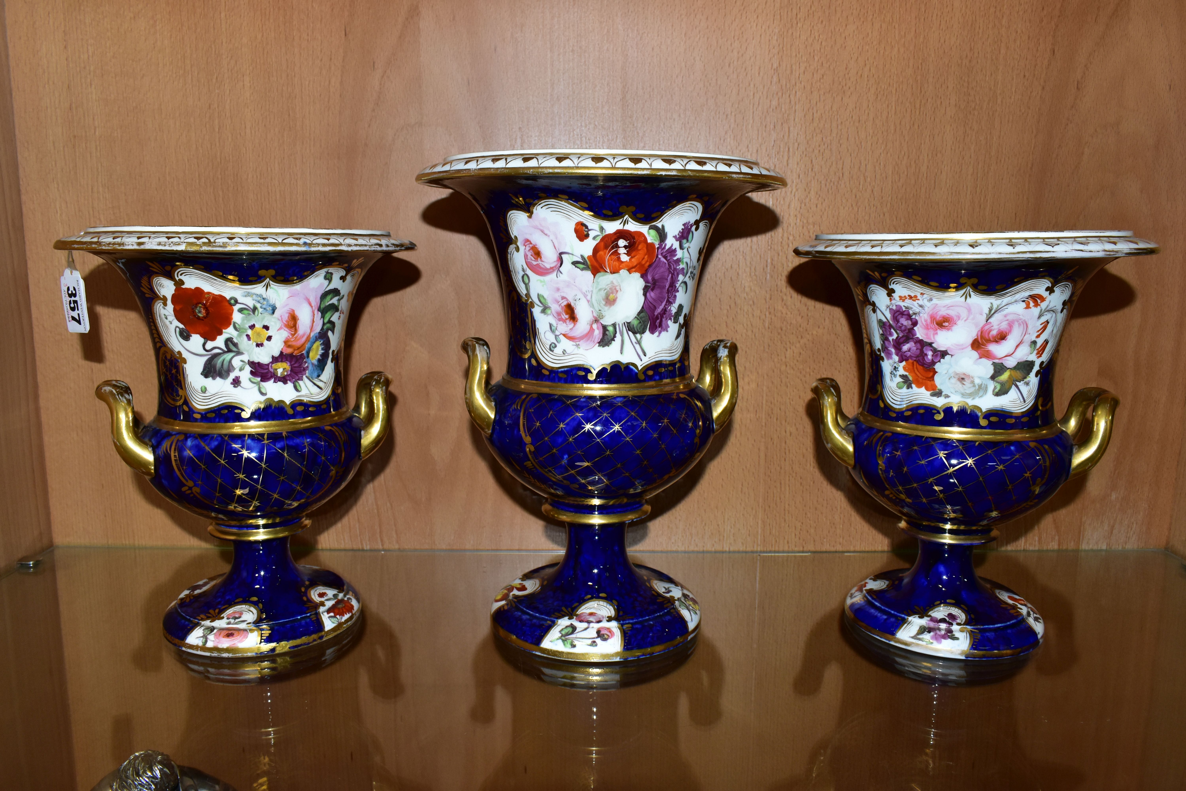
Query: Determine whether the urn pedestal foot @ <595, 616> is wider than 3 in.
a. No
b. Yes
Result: b
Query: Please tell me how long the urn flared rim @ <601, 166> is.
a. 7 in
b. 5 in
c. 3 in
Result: a
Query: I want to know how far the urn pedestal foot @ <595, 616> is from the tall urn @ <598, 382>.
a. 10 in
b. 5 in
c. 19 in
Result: b
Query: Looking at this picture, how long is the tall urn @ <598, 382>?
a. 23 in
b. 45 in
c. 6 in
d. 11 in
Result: d
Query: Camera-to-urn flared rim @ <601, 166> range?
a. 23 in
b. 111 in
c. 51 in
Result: a
